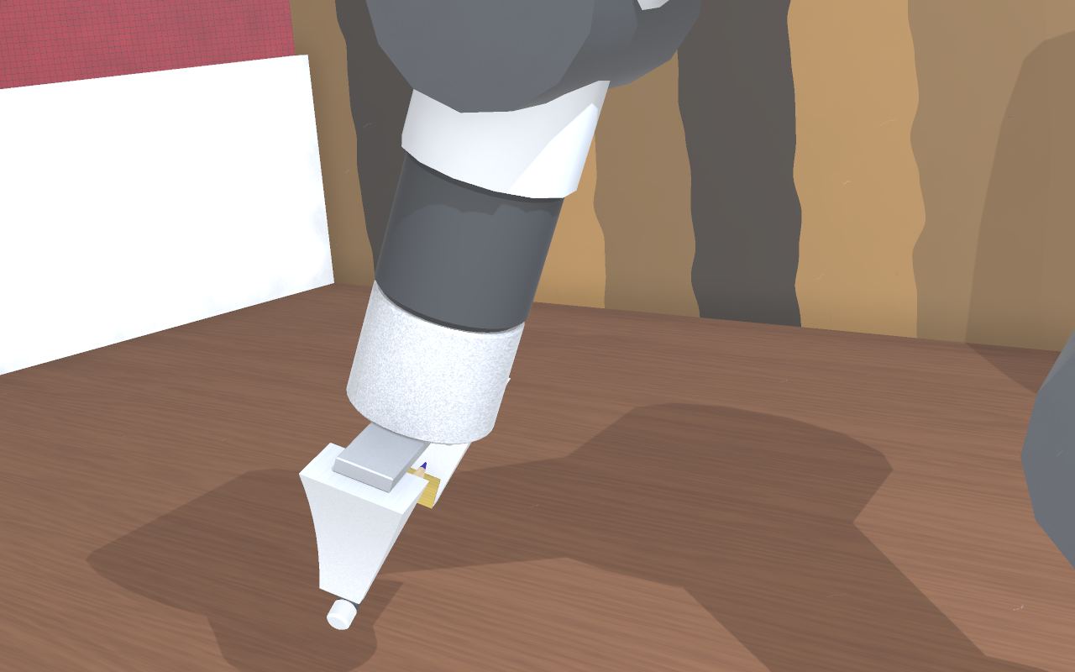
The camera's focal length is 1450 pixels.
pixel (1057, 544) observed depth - 0.413 metres
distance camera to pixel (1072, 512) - 0.409 metres
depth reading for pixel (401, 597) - 0.760 metres
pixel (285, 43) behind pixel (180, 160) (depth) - 0.861 metres
